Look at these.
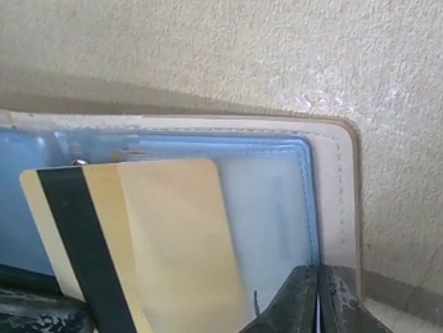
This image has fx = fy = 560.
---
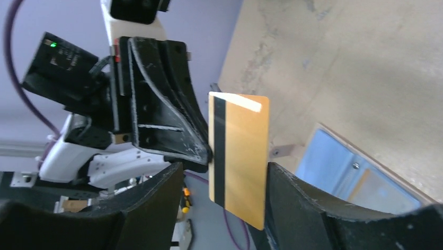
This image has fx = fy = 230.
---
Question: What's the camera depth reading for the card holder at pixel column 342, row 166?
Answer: 26.3 cm

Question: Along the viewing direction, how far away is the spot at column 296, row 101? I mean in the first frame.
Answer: 13.7 cm

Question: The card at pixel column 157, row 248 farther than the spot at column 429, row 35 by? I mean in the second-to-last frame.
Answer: 5.2 cm

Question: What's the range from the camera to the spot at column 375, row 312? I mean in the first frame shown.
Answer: 14.6 cm

